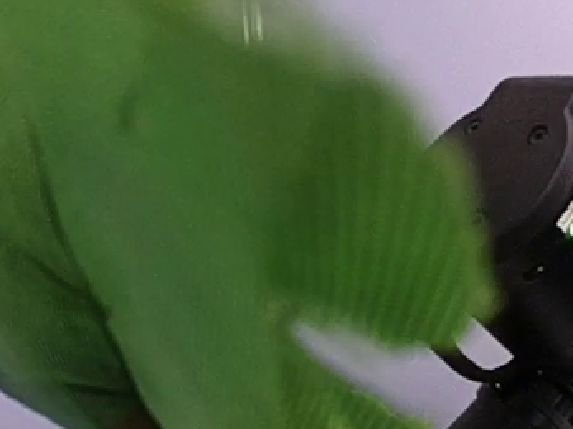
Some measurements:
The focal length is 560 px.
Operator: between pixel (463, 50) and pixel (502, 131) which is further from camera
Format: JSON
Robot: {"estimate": "pixel (463, 50)"}
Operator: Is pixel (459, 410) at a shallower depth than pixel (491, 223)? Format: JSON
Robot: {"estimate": false}
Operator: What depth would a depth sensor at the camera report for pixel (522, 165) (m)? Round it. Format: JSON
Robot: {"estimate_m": 0.13}
